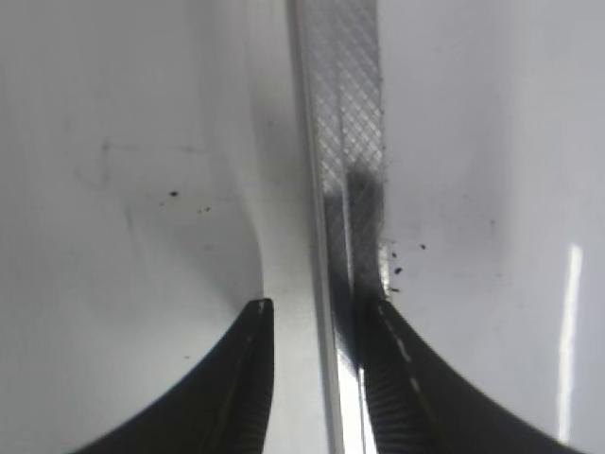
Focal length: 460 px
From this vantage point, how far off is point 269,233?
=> 12 centimeters
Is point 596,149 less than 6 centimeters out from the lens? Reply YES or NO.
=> NO
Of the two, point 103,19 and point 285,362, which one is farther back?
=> point 285,362
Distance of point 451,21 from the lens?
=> 11 centimeters
